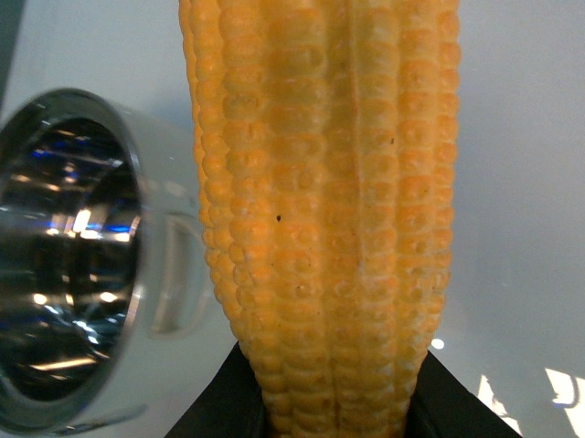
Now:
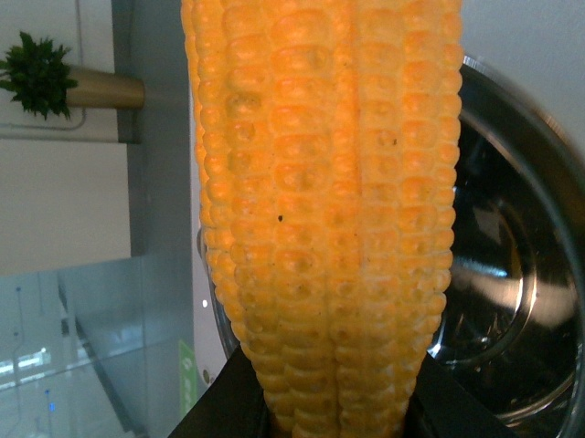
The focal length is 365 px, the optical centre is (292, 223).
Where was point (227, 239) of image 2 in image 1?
moved
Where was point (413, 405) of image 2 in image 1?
on the gripper
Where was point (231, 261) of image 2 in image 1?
moved
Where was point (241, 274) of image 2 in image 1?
moved
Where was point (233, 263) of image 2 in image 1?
moved
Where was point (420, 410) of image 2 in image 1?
on the gripper
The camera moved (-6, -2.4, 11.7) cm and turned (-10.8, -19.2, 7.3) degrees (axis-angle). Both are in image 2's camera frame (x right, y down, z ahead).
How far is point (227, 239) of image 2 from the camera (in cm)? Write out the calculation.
Match in image 1: it moved, so can't triangulate
Depth by eye ≈ 6.2 cm
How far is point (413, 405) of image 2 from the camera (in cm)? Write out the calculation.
Match in image 1: it moves with the camera, so can't triangulate
Depth by eye ≈ 6.4 cm
